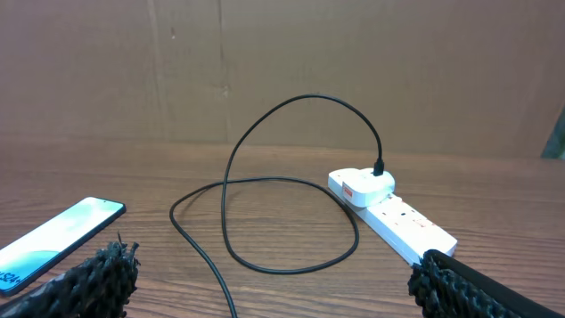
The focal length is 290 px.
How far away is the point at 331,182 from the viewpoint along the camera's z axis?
1.487 feet

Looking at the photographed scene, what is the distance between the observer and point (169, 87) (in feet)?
2.003

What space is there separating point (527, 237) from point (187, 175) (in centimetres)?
51.1

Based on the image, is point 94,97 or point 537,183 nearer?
point 537,183

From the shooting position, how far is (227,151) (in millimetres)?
609

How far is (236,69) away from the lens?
0.582 metres

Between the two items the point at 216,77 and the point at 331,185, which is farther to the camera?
the point at 216,77

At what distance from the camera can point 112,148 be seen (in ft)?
2.028

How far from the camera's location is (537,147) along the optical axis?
23.14 inches

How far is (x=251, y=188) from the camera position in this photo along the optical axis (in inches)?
18.91

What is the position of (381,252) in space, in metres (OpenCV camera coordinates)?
(0.120, 0.113, 0.350)

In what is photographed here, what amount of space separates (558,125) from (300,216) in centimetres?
55.8

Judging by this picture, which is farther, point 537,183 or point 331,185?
point 537,183

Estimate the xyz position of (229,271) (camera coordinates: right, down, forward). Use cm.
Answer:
(-5.9, 12.5, 32.2)

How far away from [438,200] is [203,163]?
0.416 meters

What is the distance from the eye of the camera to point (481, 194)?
46.8cm

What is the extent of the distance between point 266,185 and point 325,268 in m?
0.193

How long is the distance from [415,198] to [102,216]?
462 mm

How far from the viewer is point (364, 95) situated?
1.901 feet

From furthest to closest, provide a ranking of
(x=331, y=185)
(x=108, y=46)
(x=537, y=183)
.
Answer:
(x=108, y=46) > (x=537, y=183) > (x=331, y=185)

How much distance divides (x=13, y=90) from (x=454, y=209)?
922 millimetres

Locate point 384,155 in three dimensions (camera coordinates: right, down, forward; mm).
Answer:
(211, -7, 598)

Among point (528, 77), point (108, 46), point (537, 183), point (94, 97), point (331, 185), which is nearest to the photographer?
point (331, 185)
